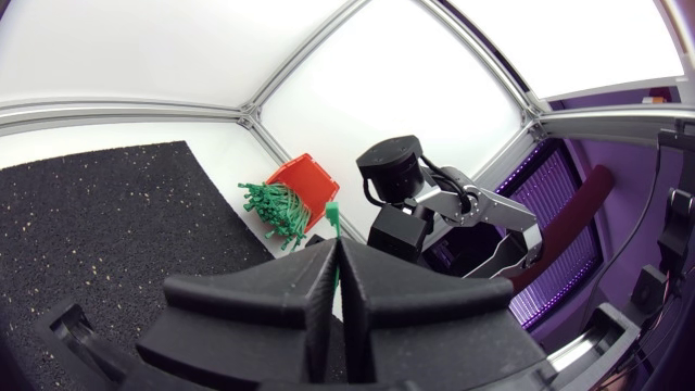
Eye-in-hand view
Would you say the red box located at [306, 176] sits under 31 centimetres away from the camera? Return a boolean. false
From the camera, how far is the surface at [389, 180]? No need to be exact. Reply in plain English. Estimated at 24 centimetres.
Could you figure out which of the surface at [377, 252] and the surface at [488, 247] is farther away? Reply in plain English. The surface at [488, 247] is the farther one.
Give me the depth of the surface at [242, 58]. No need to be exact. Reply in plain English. 60 centimetres from the camera.
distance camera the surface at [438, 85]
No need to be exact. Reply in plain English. 71 centimetres or so.
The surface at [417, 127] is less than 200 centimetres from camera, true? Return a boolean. true
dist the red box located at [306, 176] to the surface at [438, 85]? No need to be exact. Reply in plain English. It's about 51 centimetres.
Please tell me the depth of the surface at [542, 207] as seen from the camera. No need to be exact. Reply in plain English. The depth is 207 centimetres.
